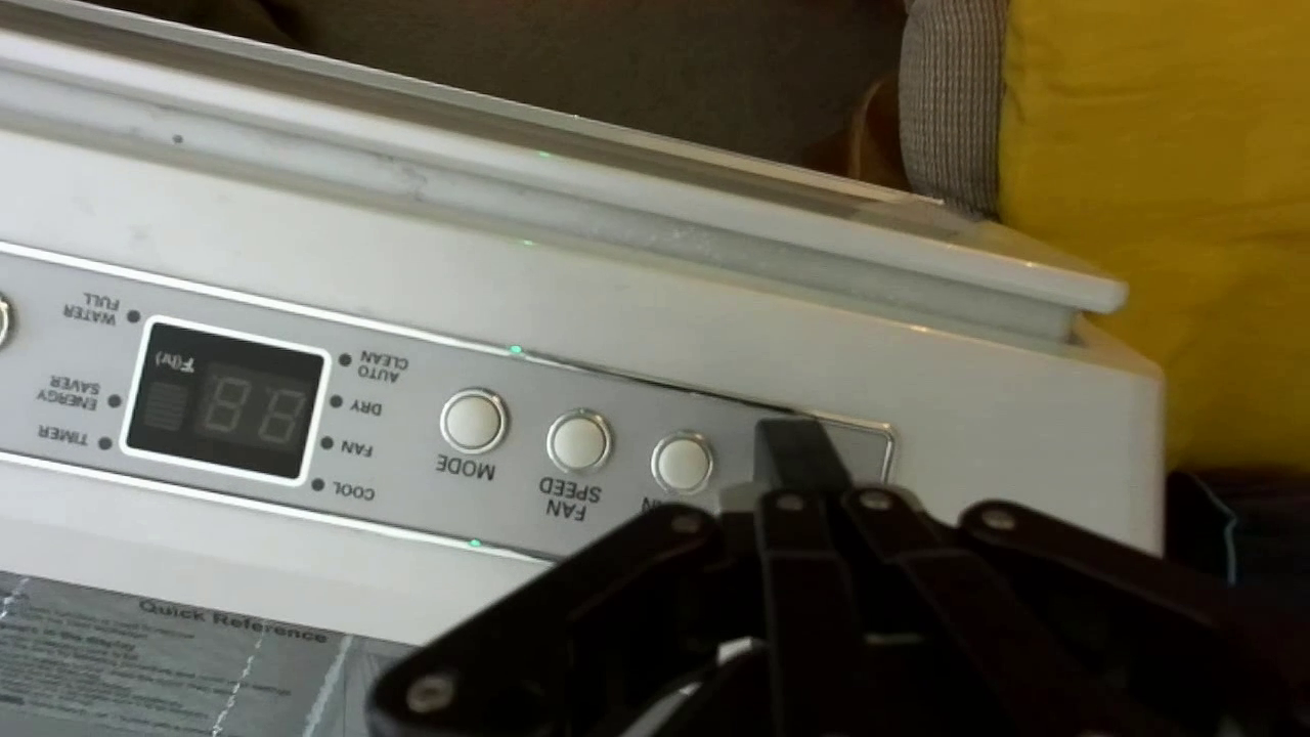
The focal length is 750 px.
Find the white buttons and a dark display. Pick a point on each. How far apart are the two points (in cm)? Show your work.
White buttons: at (577, 441), depth ≈ 18.5 cm
Dark display: at (224, 399), depth ≈ 17.9 cm
Offset in the image plane ≈ 8.4 cm
Depth offset = 18.5 - 17.9 = 0.6 cm
Distance = sqrt(offset in the image plane^2 + depth offset^2) = sqrt(8.4^2 + 0.6^2) = 8.4 cm
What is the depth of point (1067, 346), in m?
0.196
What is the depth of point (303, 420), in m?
0.181
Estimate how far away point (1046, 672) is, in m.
0.079
